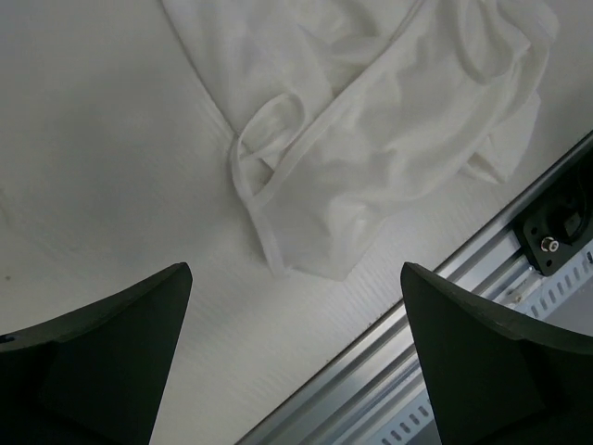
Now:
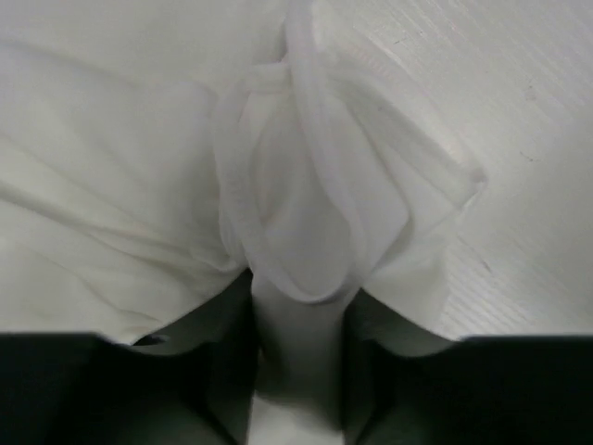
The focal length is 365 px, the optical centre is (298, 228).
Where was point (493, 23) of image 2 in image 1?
out of view
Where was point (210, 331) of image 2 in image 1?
on the gripper
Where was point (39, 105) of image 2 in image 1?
out of view
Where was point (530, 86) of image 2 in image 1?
out of view
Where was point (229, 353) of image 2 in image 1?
on the gripper
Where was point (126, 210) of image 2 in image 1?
out of view
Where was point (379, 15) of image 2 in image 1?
out of view
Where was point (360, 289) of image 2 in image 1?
on the gripper
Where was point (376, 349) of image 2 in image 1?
on the gripper
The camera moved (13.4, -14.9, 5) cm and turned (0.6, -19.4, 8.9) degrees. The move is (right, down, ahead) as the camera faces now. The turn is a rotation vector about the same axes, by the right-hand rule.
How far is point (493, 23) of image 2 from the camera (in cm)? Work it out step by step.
In image 1: out of view, so can't triangulate
Depth by eye ≈ 13.1 cm
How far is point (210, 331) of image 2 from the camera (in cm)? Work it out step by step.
In image 1: it moves with the camera, so can't triangulate
Depth by eye ≈ 8.2 cm
